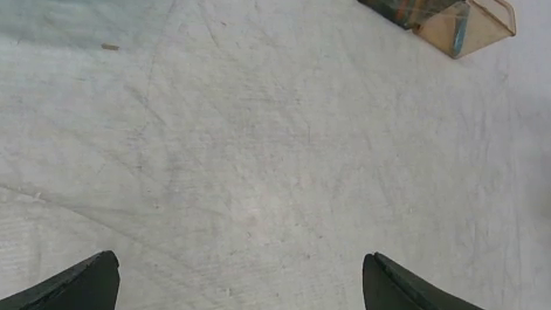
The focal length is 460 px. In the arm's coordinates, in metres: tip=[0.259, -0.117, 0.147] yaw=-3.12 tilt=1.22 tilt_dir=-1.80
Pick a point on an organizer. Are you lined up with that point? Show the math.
Organizer: at (445, 1)
Where the gripper would land if it went straight down: (118, 289)
Error right in the picture ~ 0.256 m
Error up in the picture ~ 0.269 m
Picture right, in the arm's axes = (cos(yaw), sin(yaw)) = (cos(-3.12), sin(-3.12)) = (-1.000, -0.022)
Picture up, in the arm's axes = (-sin(yaw), cos(yaw)) = (0.022, -1.000)
Move = error right * picture right + error up * picture up = 0.256 * (-1.000, -0.022) + 0.269 * (0.022, -1.000) = (-0.250, -0.275) m
Target = tip + move = (0.259, -0.117) + (-0.250, -0.275) = (0.009, -0.392) m
Distance to move = sqrt((-0.250)**2 + (-0.275)**2) = 0.372 m
Lined up (within 0.02 m)? 0.372 >= 0.02, so no
